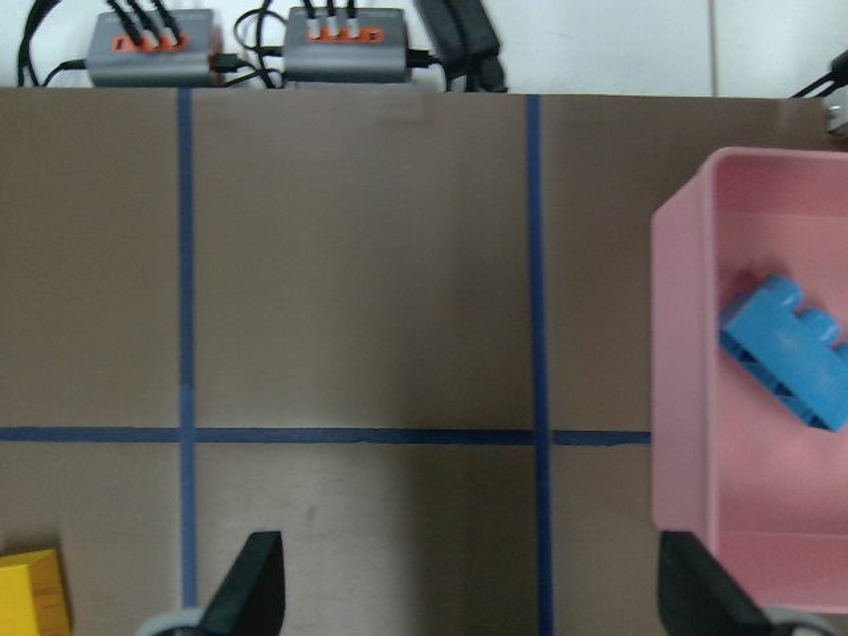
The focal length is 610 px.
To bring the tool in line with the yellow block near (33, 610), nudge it left.
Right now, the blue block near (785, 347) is 31.3cm from the gripper tips.
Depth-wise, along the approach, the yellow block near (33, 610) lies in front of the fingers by 21.2cm.
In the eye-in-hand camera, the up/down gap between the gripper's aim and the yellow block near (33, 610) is 15.3cm down.
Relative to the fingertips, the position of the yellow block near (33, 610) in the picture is lower.
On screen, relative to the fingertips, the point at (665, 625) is lower.
